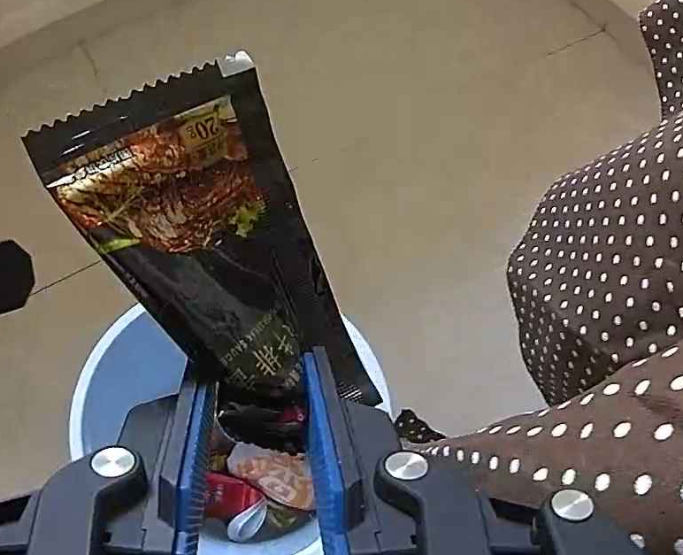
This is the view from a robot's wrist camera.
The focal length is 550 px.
Q: Could you check if point (61, 398) is closer to the camera than 100 cm?
a. No b. Yes
A: b. Yes
Q: For this image, determine the depth of point (62, 358).
a. 198 cm b. 64 cm c. 136 cm d. 93 cm
A: b. 64 cm
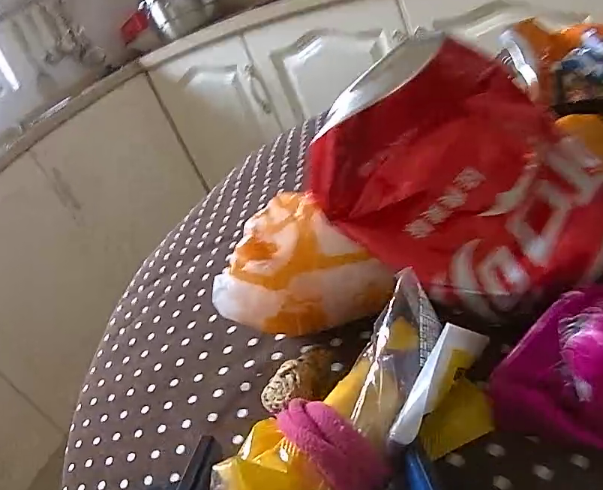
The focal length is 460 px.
Q: Could you check if point (492, 478) is closer to the camera than 21 cm?
a. No b. Yes
A: b. Yes
Q: For this image, determine the depth of point (511, 217).
a. 12 cm b. 7 cm
A: a. 12 cm
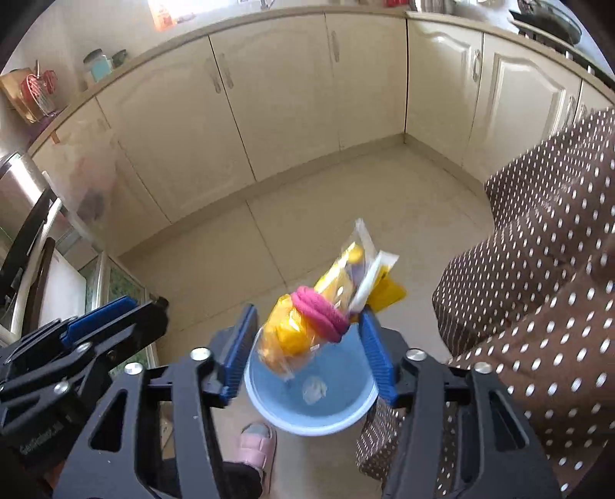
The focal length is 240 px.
Q: Could you check if point (106, 196) is closer to the camera than 100 cm?
a. Yes b. No
A: a. Yes
Q: For this image, determine the depth of point (259, 50).
a. 14 cm b. 36 cm c. 57 cm d. 22 cm
A: c. 57 cm
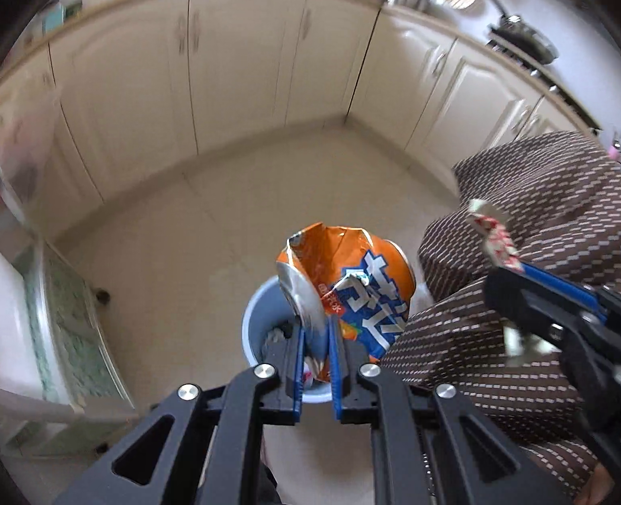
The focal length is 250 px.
Q: Could you check if point (347, 240) is closer to the camera than 9 cm?
a. No b. Yes
A: a. No
Q: For this image, determine the depth of point (341, 301).
a. 10 cm b. 14 cm
A: b. 14 cm
